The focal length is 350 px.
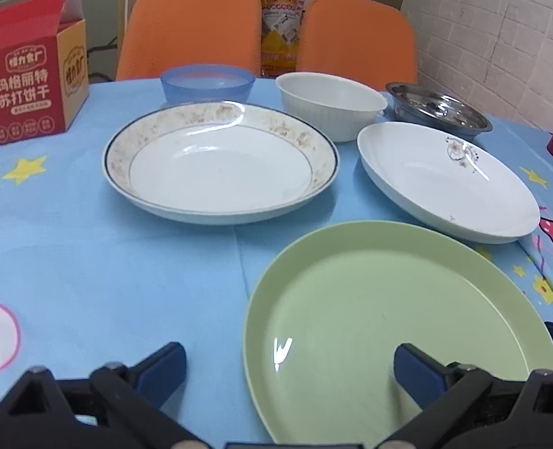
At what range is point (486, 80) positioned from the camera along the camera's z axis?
0.790 meters

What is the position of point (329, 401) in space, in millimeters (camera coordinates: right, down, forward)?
(23, 77, 140)

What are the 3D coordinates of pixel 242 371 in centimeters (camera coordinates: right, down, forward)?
(-1.6, 6.5, 14.8)

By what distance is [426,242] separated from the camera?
212 mm

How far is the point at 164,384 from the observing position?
116 millimetres

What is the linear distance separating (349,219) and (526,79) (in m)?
0.772

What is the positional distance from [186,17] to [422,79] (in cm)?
80.5

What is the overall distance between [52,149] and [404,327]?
0.331 metres

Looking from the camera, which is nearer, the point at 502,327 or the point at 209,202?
the point at 502,327

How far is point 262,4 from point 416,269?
3.868ft

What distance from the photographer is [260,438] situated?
12.4 centimetres

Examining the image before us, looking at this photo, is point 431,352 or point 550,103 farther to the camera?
point 550,103

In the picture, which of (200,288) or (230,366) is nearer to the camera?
(230,366)

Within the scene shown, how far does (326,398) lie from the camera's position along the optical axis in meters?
0.141

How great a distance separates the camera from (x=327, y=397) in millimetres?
141

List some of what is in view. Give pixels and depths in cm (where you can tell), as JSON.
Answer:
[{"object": "steel bowl", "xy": [437, 106], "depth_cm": 41.4}, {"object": "gold-rimmed white plate", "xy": [219, 162], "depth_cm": 27.9}, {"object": "blue bowl", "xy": [208, 84]}, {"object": "flower motif", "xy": [456, 150], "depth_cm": 33.4}, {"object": "white bowl", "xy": [328, 100]}, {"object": "green plate", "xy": [388, 325], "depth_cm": 17.5}]

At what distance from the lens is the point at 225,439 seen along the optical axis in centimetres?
12.2

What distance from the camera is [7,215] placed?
20.9 centimetres
